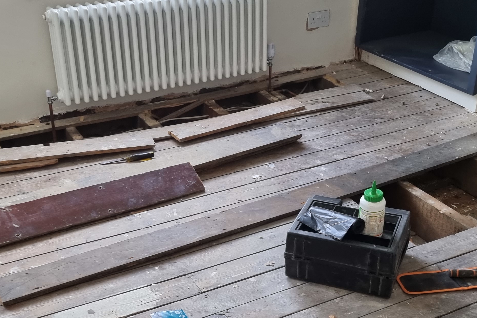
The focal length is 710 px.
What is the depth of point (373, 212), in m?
2.328
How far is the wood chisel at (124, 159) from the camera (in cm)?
312.9
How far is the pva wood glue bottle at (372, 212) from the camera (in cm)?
237.2
